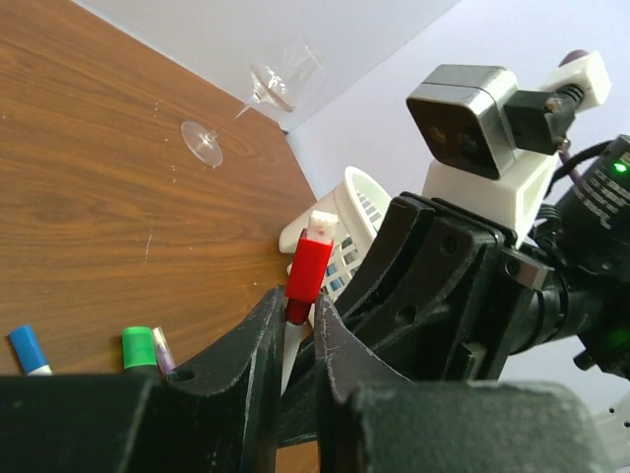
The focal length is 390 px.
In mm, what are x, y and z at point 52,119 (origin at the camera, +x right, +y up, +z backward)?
(-262, 117, -370)

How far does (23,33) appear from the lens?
1.300 ft

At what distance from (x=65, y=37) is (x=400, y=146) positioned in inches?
25.74

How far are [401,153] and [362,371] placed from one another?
85.8cm

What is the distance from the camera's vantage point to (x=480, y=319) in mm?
162

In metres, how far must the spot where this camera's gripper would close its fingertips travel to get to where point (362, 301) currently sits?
0.04

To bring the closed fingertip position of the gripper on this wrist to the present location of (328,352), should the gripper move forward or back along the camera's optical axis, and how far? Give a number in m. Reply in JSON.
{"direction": "back", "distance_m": 0.059}

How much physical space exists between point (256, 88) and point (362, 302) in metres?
0.43

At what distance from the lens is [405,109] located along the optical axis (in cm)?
88.7

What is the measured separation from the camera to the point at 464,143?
159 mm

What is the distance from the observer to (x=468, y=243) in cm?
14.4

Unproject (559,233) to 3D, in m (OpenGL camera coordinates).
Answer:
(0.125, 0.004, -0.199)

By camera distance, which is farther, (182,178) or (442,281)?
(182,178)

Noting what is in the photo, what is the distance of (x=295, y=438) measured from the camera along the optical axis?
15.7 cm

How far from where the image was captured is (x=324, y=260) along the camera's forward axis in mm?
135

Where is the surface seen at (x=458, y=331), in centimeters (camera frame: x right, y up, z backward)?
(5.6, -3.7, -15.5)

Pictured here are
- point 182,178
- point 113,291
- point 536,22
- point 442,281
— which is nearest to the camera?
point 442,281

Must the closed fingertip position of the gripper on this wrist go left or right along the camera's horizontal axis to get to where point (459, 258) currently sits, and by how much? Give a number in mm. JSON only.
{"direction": "right", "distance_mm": 60}

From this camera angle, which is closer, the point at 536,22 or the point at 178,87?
the point at 178,87

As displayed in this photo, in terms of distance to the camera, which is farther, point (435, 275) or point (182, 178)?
point (182, 178)

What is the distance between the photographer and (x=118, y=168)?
0.41 meters

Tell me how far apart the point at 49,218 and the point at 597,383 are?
0.86 meters

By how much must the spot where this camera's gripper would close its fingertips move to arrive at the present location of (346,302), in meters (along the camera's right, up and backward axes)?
(0.020, -0.004, -0.027)

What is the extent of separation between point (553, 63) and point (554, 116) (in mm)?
794

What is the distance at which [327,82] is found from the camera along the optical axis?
2.952 ft

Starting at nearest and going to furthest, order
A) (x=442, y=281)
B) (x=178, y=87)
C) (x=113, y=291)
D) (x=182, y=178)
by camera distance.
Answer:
1. (x=442, y=281)
2. (x=113, y=291)
3. (x=182, y=178)
4. (x=178, y=87)

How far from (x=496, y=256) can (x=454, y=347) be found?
0.136 ft
